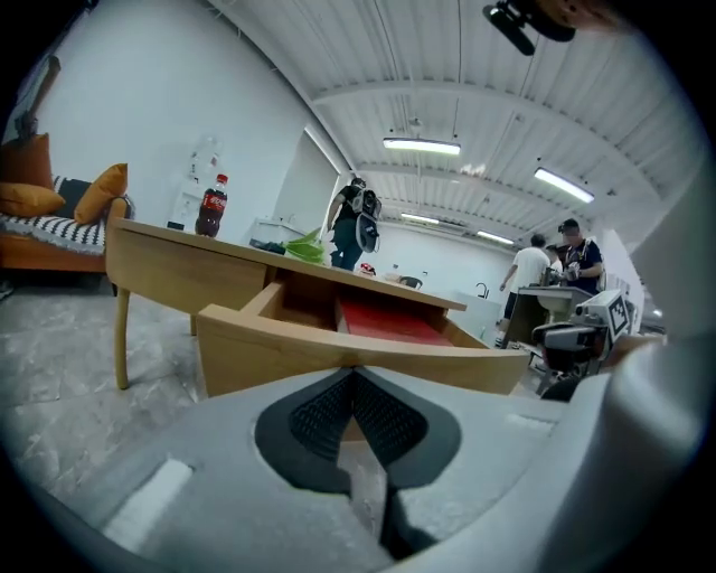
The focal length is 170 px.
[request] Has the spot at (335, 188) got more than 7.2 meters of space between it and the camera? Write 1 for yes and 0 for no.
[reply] 0
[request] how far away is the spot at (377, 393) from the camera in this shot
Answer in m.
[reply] About 0.08 meters.
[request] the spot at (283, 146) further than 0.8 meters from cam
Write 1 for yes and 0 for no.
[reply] 1
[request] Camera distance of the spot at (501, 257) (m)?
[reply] About 4.23 meters.
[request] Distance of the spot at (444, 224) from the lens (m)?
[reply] About 4.61 meters.
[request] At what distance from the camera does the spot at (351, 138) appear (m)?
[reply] About 2.64 meters.
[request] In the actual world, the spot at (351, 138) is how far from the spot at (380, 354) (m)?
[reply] About 3.81 meters.
